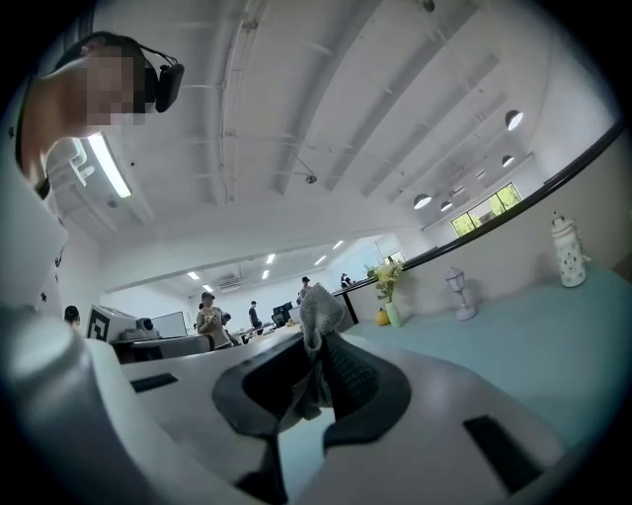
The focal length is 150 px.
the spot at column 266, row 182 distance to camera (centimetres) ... 282.9
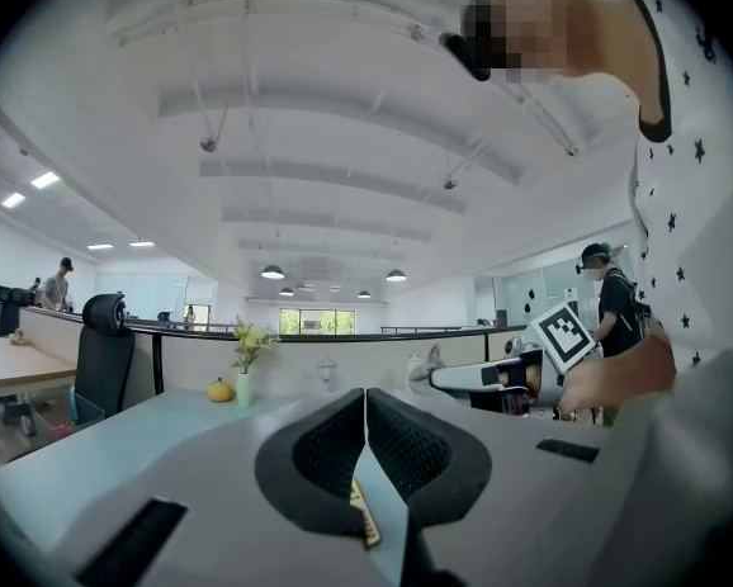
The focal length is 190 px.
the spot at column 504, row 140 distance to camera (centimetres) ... 201.2
